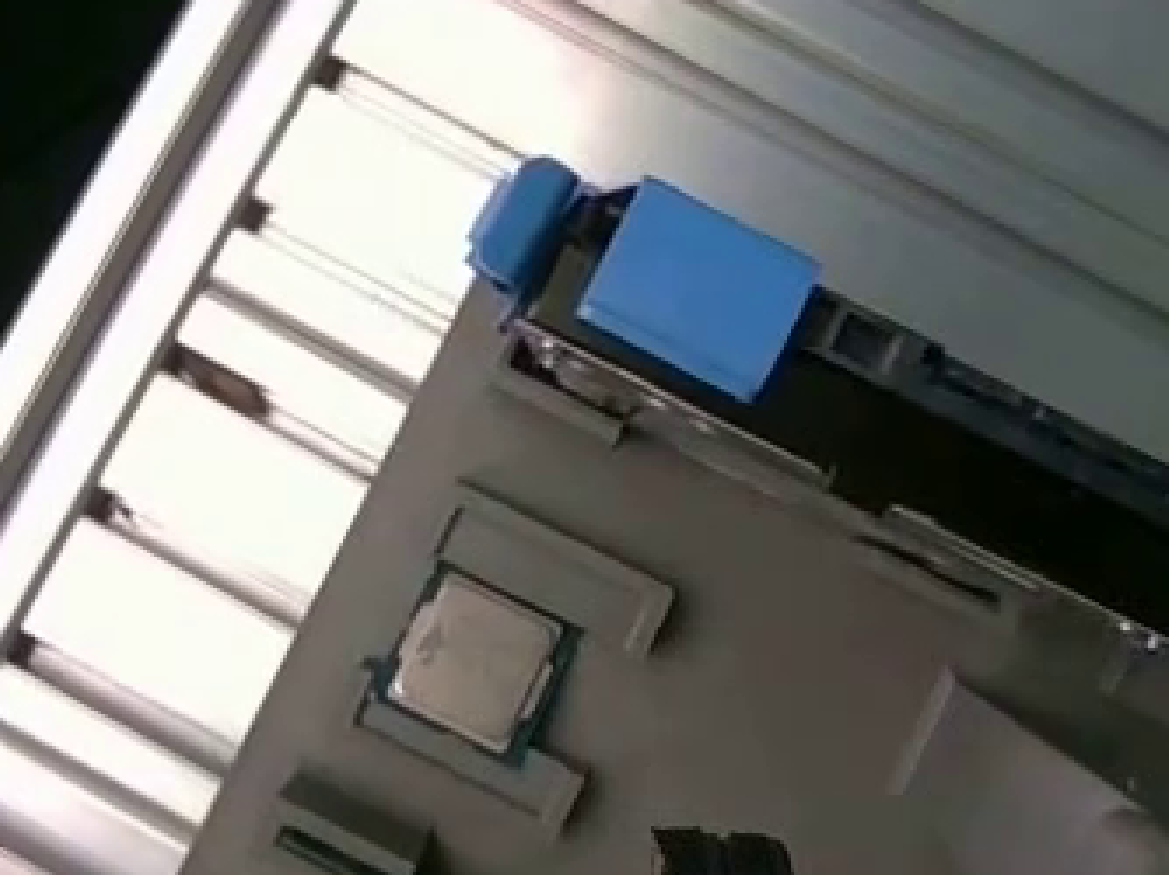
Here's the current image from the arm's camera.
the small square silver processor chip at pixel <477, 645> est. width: 34 mm
